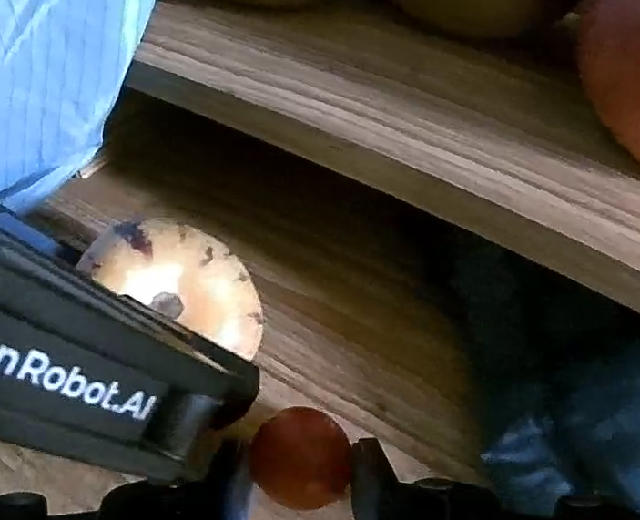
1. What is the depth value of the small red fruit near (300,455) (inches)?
~4.8 in
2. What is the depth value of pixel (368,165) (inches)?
~6.4 in
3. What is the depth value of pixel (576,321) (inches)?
~6.3 in
